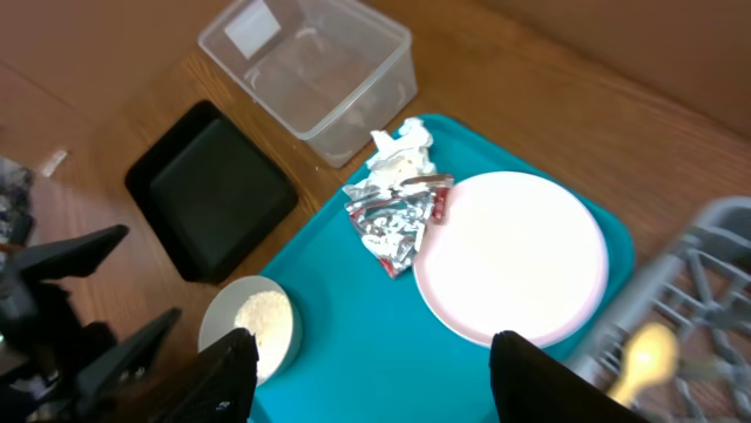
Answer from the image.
Need the left-right offset of the yellow spoon wrt the fingertips.
Answer:
Probably 220 mm to the right.
How far is the rice beyond where the jaws currently end, along the gripper axis?
Answer:
Around 291 mm forward.
What vertical offset, in the gripper frame, lies between the yellow spoon and the gripper's approach axis?
Answer:
Approximately 155 mm down.
Could you work out how far sideways the hand must move to line up with the rice?
Answer:
Something like 131 mm to the left.
tcp to the yellow spoon along the approach axis, how far
Answer:
Approx. 155 mm.
